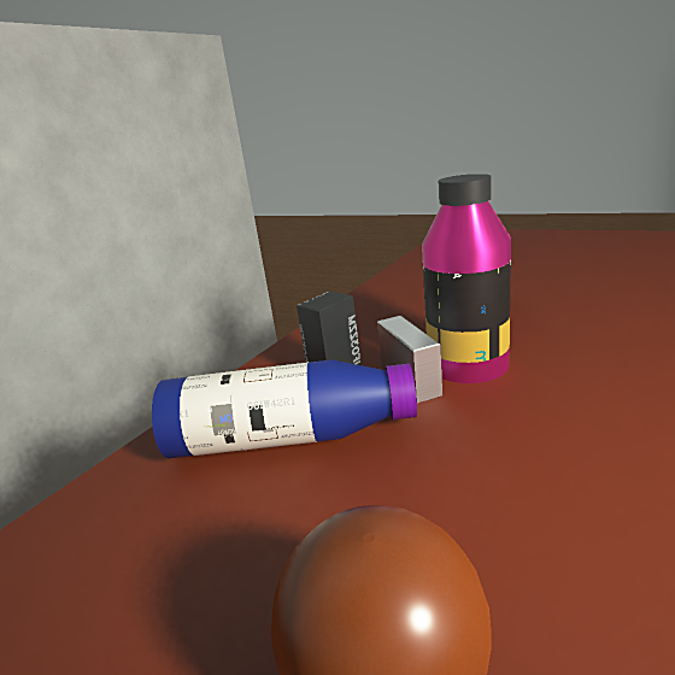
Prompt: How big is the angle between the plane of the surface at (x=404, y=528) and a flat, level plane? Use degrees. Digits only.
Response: 22

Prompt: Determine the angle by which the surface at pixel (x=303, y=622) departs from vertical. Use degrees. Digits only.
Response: 40

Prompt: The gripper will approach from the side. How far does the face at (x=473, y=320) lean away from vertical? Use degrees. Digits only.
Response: 0

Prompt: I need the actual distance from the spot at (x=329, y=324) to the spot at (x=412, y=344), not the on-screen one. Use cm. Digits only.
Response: 6

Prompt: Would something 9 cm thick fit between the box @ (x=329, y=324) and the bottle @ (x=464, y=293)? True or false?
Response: false

